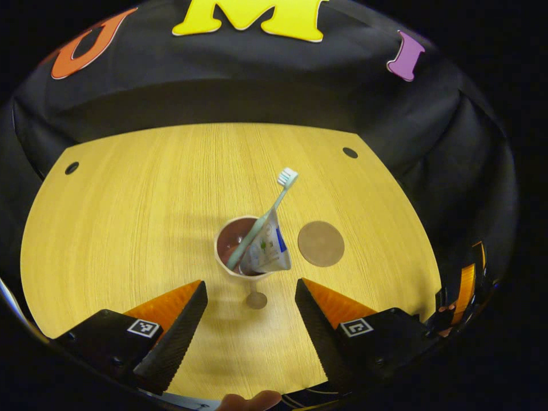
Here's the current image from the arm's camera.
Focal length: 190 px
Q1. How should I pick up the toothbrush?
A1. Grip it gently by the handle, keep clear of the bristles, and lift it out without tipping the cup.

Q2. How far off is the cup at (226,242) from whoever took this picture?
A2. 20.1cm

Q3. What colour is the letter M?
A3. The letter M is yellow.

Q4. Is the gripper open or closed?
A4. The gripper is open, with a gap between its two fingers.

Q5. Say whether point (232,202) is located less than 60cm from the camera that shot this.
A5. yes

